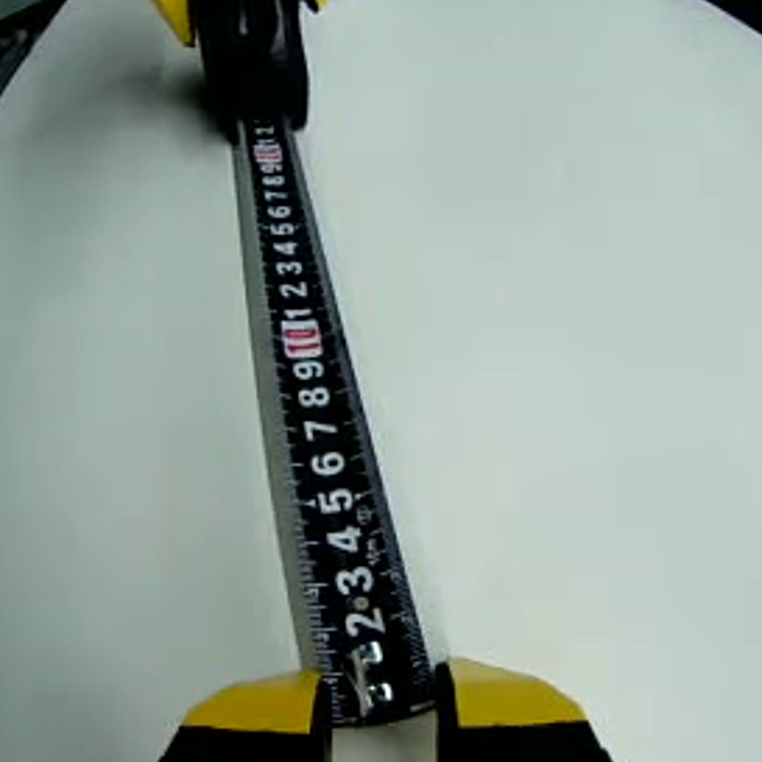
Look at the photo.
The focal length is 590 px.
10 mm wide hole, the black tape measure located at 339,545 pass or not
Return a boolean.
false
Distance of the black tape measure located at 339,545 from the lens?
around 0.135 m
